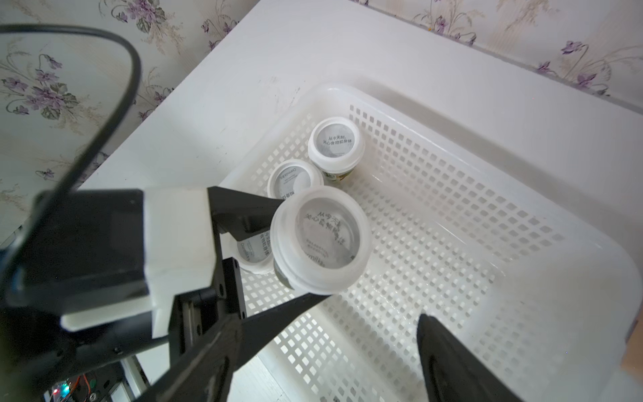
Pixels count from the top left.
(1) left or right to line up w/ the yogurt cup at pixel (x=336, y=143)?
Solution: Right, I think.
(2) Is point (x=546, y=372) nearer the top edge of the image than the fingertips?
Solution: No.
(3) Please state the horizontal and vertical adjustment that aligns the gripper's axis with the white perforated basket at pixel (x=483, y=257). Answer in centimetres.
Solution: The alignment correction needed for the white perforated basket at pixel (x=483, y=257) in the gripper's own frame is 20.1 centimetres to the right and 10.0 centimetres down.
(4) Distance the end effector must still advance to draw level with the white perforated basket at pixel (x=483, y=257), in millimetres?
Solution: The white perforated basket at pixel (x=483, y=257) is 163 millimetres ahead.
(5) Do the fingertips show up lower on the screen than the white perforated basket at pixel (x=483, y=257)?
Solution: Yes.
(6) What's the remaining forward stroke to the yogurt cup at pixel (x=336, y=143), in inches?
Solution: Estimated 8.8 inches.
